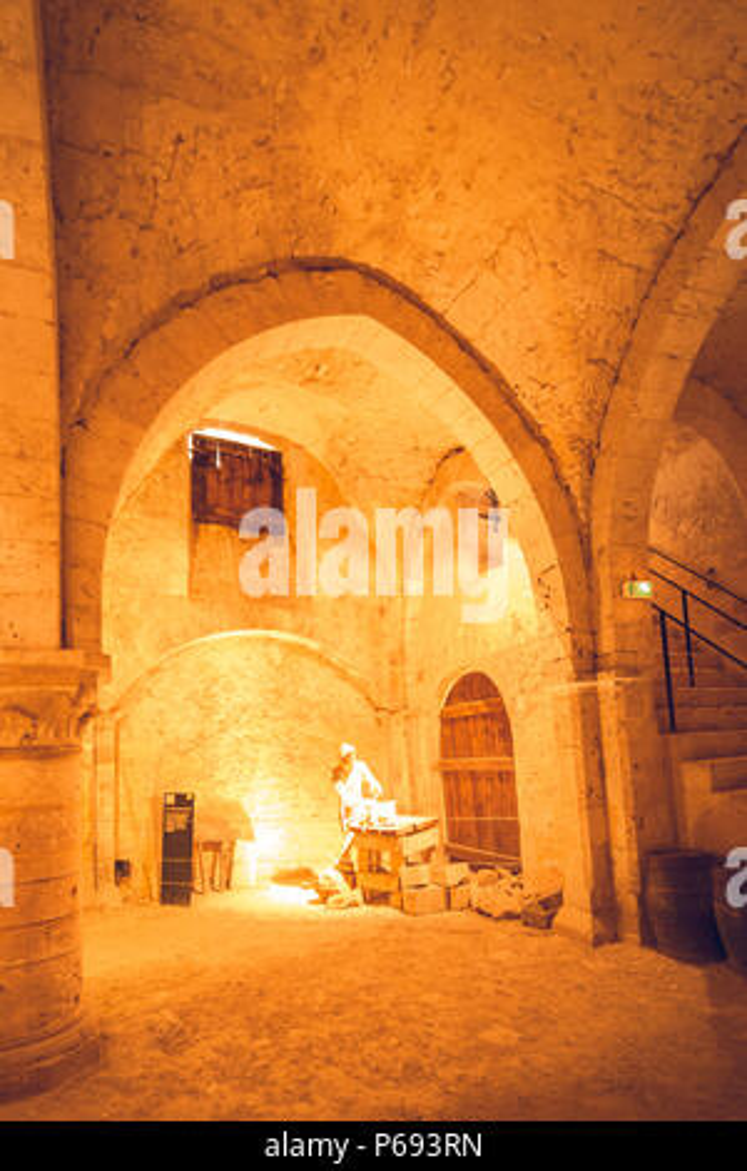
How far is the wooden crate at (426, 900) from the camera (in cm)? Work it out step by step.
Edge pixels: (401, 902), (445, 898)
Physical size ≈ 39.2 cm
Size in pixels = √((445 - 401)² + (902 - 898)²) = 44 px
Focal length ≈ 740 px
Depth = focal length · physical size / size in pixels = 740 · 39.2 / 44 = 659.3 cm
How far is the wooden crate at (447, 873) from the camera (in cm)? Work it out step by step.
Edge pixels: (430, 872), (469, 872)
Physical size ≈ 36.2 cm
Size in pixels = 469 - 430 = 39 px
Depth = focal length · physical size / size in pixels = 740 · 36.2 / 39 = 686.9 cm
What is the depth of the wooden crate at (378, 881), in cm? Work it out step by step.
Edge pixels: (357, 880), (399, 884)
Physical size ≈ 40.4 cm
Size in pixels = √((399 - 357)² + (884 - 880)²) = 42 px
Depth = focal length · physical size / size in pixels = 740 · 40.4 / 42 = 711.8 cm
